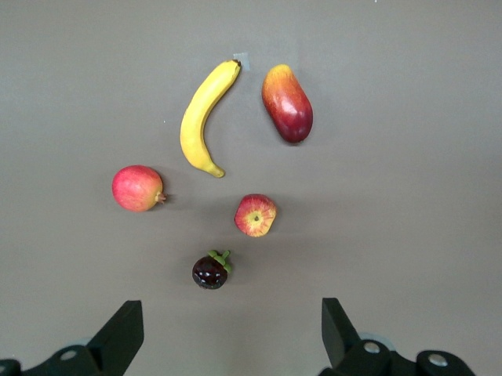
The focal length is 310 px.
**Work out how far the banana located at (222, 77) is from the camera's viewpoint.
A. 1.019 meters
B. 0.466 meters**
B

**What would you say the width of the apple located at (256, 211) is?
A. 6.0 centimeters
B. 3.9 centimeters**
A

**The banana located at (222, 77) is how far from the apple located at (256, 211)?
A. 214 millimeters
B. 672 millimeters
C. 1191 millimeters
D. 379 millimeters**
A

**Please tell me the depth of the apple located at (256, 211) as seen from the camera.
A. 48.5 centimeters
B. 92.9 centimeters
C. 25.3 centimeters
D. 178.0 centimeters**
A

